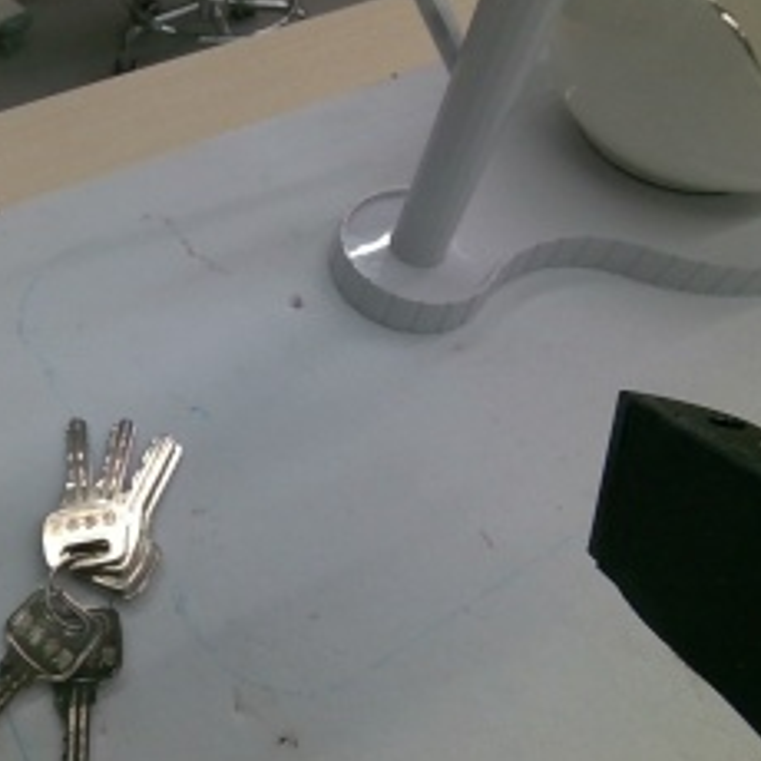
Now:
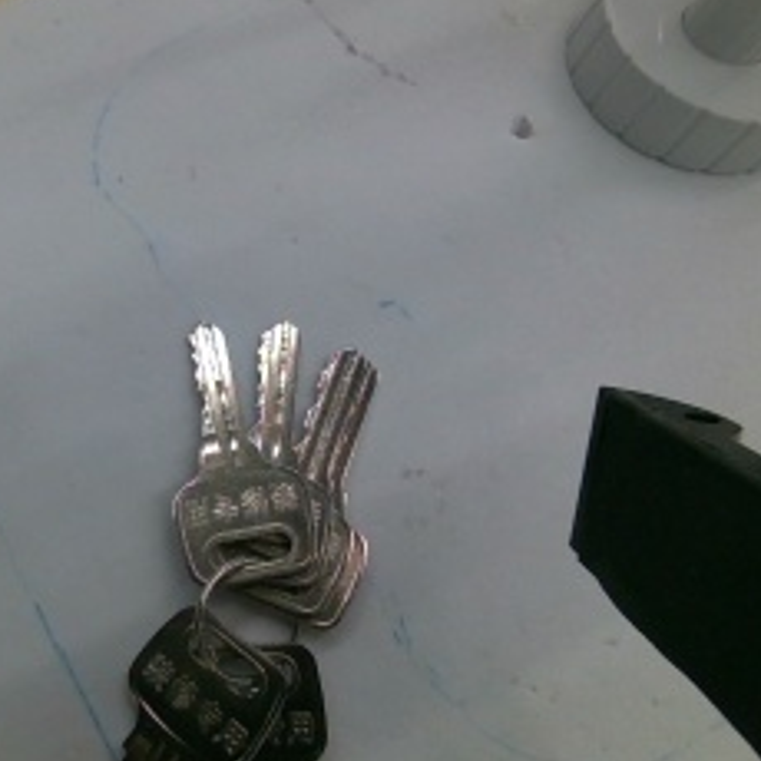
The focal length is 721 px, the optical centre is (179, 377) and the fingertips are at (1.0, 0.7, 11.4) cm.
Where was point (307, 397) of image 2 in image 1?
[135, 463]
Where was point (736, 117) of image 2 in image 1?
[412, 299]
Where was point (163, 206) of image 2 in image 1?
[59, 348]
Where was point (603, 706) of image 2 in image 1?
[303, 654]
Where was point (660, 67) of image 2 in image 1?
[370, 268]
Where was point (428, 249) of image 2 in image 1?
[225, 376]
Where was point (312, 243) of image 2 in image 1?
[151, 371]
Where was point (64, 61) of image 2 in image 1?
[7, 257]
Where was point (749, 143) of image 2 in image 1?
[425, 315]
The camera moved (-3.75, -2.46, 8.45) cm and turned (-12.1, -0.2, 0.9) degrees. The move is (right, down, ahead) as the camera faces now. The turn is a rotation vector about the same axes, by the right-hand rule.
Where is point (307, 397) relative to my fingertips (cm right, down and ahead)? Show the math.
In image 1: (135, 463)
Lens distortion: small
Without the rotation = (135, 463) rotated by (12.1, 0.2, -0.9) degrees = (138, 311)
Parallax in x = 138 - 307 = -169 px
Pixels from centre = 138 - 179 = -41 px
Depth = (focal length * move right - pixels from centre * move ahead) / parallax = (721 * (-3.75) - (-41) * 8.45) / (-169) = (-2703.75 - (-346.45)) / (-169) = -2357.3 / (-169) = 13.9 cm
Right of the camera = (x - centre x) * depth / focal length = (307 - 179) * 13.9 / 721 = 2.5 cm
Down from the camera = (y - centre y) * depth / focal length = (397 - 377) * 13.9 / 721 = 0.4 cm
Offset = (right, down, depth) - fingertips = (2.5, 0.4, 13.9) - (1.0, 0.7, 11.4) = (1.5, -0.3, 2.5) cm
Would the fingertips close on that exact spot? no
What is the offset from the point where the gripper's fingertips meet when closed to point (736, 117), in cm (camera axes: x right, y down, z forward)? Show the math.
In image 1: (412, 299)
Lens distortion: small
Without the rotation = (412, 299) rotated by (12.1, 0.2, -0.9) degrees = (423, 135)
Parallax in x = 423 - 736 = -313 px
Pixels from centre = 423 - 179 = 244 px
Depth = (focal length * move right - pixels from centre * move ahead) / parallax = (721 * (-3.75) - 244 * 8.45) / (-313) = (-2703.75 - 2061.8) / (-313) = -4765.55 / (-313) = 15.2 cm
Right of the camera ~ 11.9 cm
Down from the camera ~ -5.5 cm
Offset = (right, down, depth) - fingertips = (11.9, -5.5, 15.2) - (1.0, 0.7, 11.4) = (10.9, -6.2, 3.8) cm
Would the fingertips close on that exact spot? no
